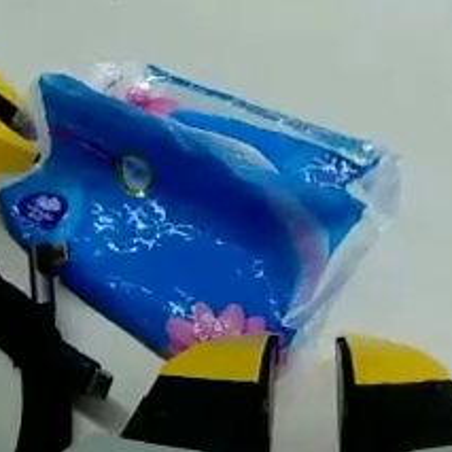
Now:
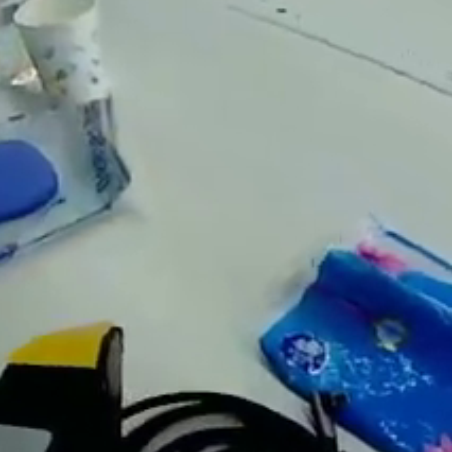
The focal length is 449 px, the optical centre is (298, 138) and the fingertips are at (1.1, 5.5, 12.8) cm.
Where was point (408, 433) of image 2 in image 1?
[151, 300]
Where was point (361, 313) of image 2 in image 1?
[106, 156]
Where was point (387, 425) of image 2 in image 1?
[124, 289]
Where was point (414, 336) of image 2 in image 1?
[162, 174]
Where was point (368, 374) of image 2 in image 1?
[112, 229]
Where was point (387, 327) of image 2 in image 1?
[131, 168]
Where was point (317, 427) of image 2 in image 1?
[33, 291]
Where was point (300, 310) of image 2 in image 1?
[47, 166]
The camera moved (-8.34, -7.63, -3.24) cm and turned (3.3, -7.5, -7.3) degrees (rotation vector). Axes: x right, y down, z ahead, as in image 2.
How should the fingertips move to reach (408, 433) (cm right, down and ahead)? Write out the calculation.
Same point in image 1: (151, 300)
Lens distortion: too large to triangulate
Estimated depth: about 16.1 cm
Right of the camera: about 4.8 cm
Down from the camera: about 12.9 cm
Offset = (right, down, depth) - fingertips = (4.8, 12.9, 16.1) - (1.1, 5.5, 12.8) = (3.7, 7.4, 3.3) cm
Would closing now pinch that exact spot? no
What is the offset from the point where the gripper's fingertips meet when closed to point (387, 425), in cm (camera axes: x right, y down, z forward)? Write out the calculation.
Same point in image 1: (124, 289)
Lens distortion: too large to triangulate
Estimated depth: about 16.5 cm
Right of the camera: about 3.9 cm
Down from the camera: about 12.6 cm
Offset = (right, down, depth) - fingertips = (3.9, 12.6, 16.5) - (1.1, 5.5, 12.8) = (2.8, 7.1, 3.7) cm
Would closing now pinch that exact spot? no
